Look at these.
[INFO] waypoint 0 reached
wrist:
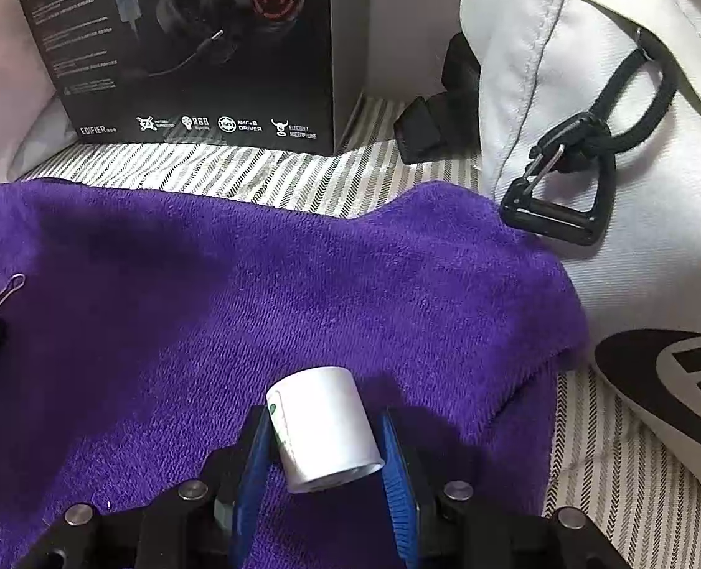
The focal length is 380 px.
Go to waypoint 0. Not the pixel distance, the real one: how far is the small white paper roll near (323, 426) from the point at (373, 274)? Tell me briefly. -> approx 5.6cm
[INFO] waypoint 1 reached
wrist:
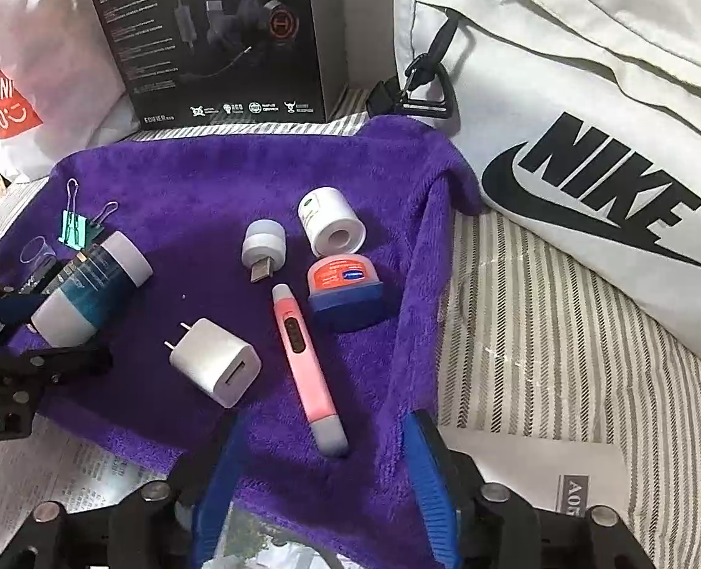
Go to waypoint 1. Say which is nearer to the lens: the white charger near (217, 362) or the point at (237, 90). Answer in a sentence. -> The white charger near (217, 362) is in front.
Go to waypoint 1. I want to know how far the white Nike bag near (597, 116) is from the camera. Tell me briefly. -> Maybe 14.2cm.
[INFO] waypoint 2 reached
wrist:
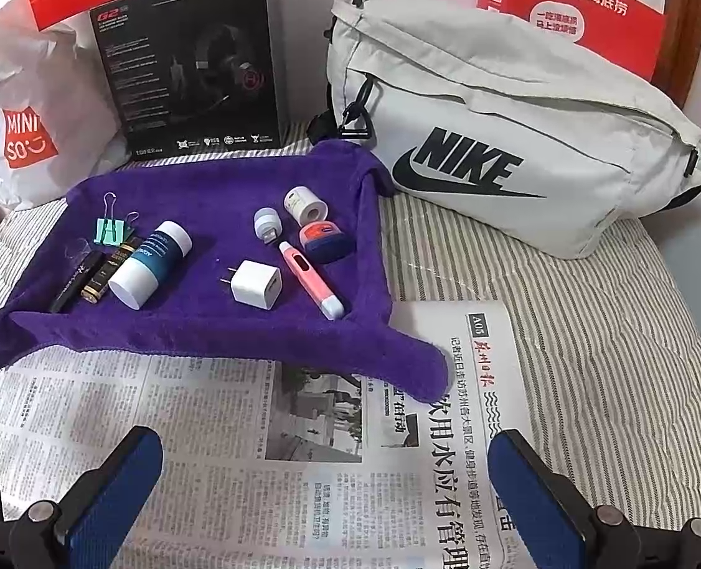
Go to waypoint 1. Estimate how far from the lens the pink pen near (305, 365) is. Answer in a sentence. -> I'd estimate 15.8cm.
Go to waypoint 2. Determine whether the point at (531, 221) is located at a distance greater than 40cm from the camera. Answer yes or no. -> No.
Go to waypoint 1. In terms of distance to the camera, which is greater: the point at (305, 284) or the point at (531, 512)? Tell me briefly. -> the point at (305, 284)
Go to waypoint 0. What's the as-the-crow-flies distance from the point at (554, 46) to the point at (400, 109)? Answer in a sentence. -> They're about 18.5cm apart.
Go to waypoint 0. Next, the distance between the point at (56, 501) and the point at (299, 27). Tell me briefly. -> Estimated: 23.2cm.
